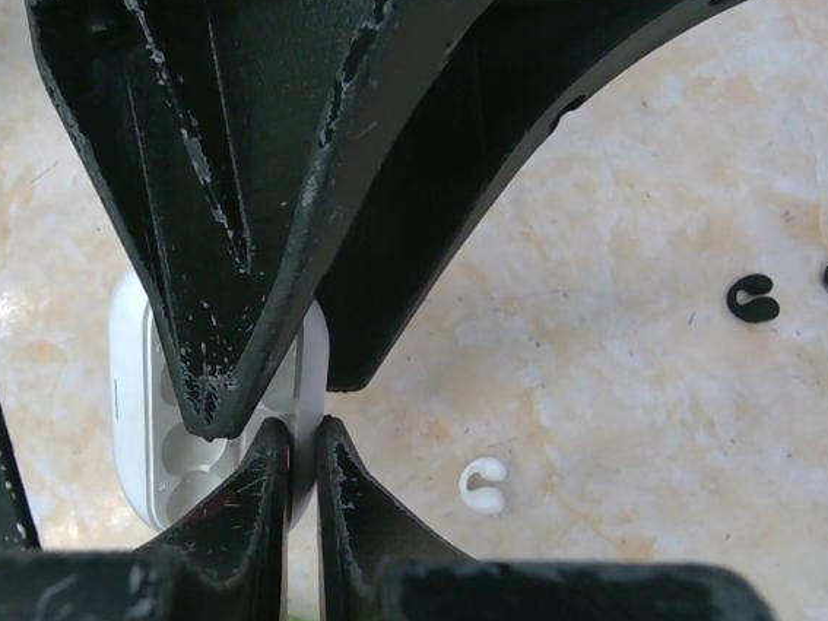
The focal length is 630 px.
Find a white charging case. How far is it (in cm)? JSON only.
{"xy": [175, 466], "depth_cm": 14.2}
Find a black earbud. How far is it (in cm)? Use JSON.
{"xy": [760, 309], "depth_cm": 32.9}
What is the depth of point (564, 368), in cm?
33.3
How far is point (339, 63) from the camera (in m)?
0.083
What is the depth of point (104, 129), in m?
0.107
